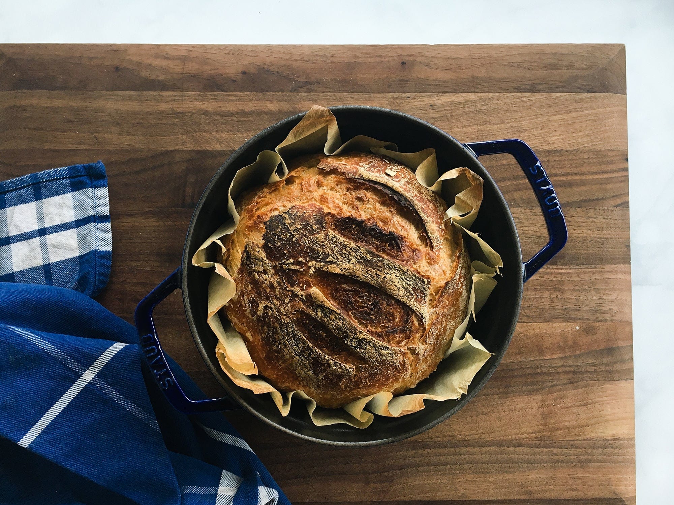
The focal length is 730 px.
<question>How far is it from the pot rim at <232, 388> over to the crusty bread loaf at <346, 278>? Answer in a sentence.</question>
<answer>The 3D distance between the pot rim at <232, 388> and the crusty bread loaf at <346, 278> comes to 11.1 centimeters.</answer>
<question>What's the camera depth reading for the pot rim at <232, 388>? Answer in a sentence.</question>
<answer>From where the picture was taken, the pot rim at <232, 388> is about 50.9 centimeters away.</answer>
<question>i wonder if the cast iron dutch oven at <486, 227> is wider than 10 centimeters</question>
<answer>Yes</answer>
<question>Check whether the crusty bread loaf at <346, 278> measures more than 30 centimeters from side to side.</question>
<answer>No</answer>
